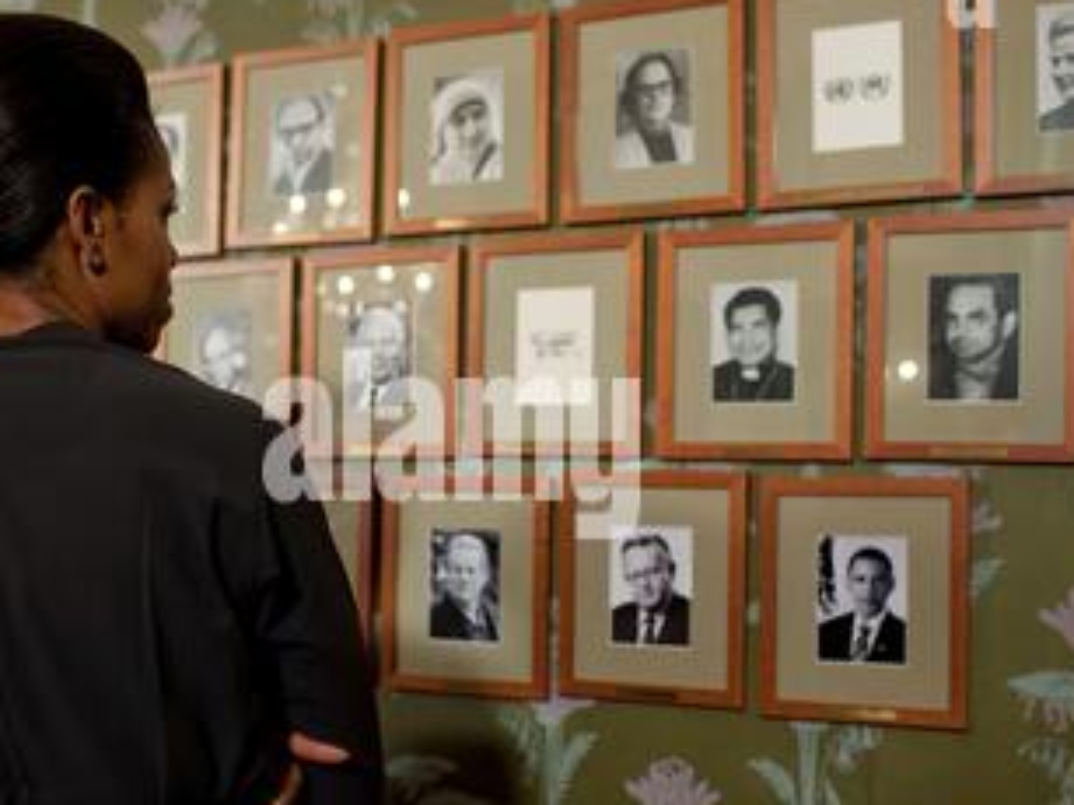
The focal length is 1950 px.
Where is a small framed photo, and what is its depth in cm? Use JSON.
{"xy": [865, 600], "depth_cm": 242.8}
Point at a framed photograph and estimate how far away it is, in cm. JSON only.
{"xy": [977, 337], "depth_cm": 239.4}
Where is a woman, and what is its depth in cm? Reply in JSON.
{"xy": [64, 561], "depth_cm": 169.4}
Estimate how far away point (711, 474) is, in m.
2.509
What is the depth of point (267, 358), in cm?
279.4
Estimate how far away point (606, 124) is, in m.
2.591
